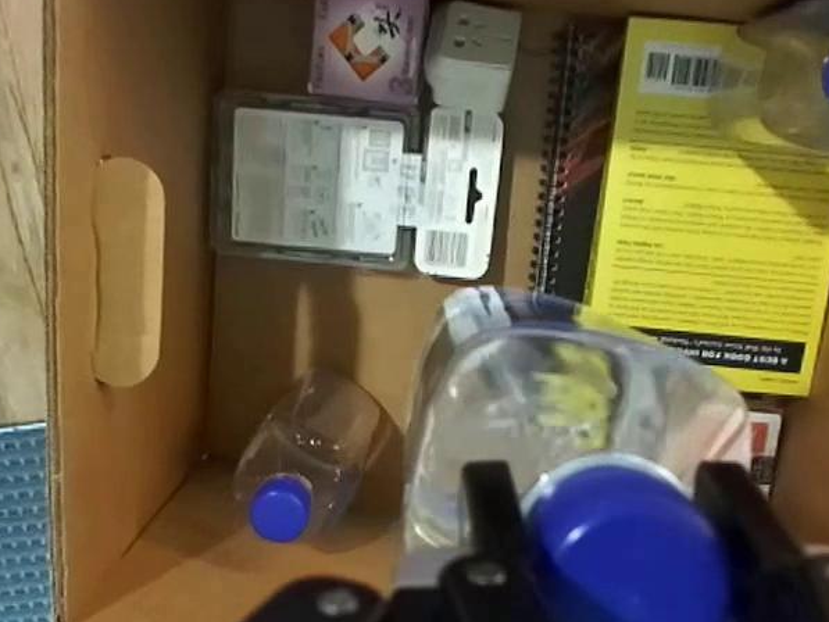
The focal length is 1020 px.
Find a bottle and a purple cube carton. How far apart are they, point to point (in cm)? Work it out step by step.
Bottle: pixel (320, 435), depth ≈ 56.5 cm
Purple cube carton: pixel (370, 22), depth ≈ 55.6 cm
Offset across the image ≈ 22.7 cm
Depth offset = 56.5 − 55.6 = 0.9 cm
Distance = √(offset across the image² + depth offset²) = √(22.7² + 0.9²) = 22.7 cm
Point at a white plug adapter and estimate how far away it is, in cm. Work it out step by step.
Position in the image: (474, 32)
Edges: (462, 107), (479, 4)
Span in pixels = √((479 − 462)² + (107 − 4)²) = 104 px
Actual span ≈ 5.7 cm
Distance = focal length × actual span ÷ span in pixels = 1020 × 5.7 ÷ 104 = 55.9 cm
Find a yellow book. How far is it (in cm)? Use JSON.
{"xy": [721, 199], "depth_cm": 59.5}
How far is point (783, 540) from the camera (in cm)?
14.1
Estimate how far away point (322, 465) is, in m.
0.548
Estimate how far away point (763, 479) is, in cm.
66.7
